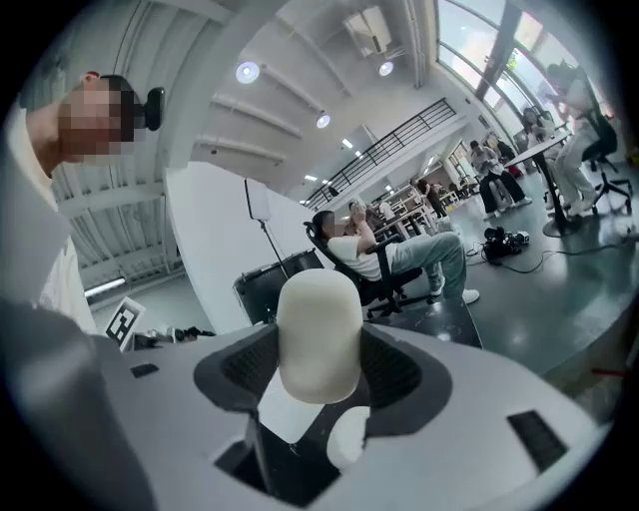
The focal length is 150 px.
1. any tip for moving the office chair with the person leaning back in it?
wait until they get up
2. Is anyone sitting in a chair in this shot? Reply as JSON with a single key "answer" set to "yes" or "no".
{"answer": "yes"}
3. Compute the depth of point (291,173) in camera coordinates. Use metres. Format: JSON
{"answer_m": 6.95}
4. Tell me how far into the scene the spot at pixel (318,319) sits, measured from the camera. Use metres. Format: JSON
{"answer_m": 0.09}
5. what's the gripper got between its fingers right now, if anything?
a smooth, rounded off-white object
